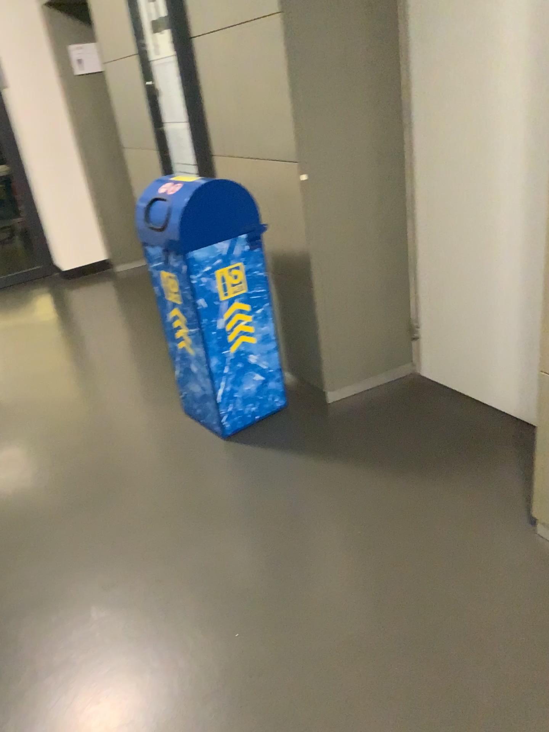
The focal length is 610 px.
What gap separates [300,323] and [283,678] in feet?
5.01

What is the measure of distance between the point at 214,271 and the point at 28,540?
1229 millimetres

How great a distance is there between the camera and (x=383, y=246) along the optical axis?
263 cm

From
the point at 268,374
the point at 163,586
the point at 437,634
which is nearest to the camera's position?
the point at 437,634

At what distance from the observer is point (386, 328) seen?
280cm

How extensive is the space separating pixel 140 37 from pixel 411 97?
1.88 meters

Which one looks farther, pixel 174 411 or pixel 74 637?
pixel 174 411

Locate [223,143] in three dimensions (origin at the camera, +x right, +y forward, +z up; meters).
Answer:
(-0.24, 2.88, 1.02)

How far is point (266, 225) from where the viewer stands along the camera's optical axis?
8.83 ft

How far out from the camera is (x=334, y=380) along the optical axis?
2.80 meters

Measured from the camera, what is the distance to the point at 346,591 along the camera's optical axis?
181 cm

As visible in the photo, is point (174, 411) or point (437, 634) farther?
point (174, 411)

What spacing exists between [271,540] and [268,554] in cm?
7

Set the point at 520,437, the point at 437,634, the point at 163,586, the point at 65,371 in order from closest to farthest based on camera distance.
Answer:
the point at 437,634 → the point at 163,586 → the point at 520,437 → the point at 65,371

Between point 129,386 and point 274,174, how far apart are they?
4.65ft

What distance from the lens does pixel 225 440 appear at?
2666mm

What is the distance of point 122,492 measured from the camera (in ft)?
7.99

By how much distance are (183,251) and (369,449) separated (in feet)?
3.55

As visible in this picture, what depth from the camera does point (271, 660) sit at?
1633 millimetres

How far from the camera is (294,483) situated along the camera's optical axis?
92.0 inches

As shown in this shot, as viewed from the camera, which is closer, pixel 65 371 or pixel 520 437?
pixel 520 437

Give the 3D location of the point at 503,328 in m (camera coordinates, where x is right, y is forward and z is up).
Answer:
(0.91, 2.39, 0.11)

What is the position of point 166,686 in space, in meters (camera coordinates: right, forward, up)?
(-0.28, 1.61, -0.87)
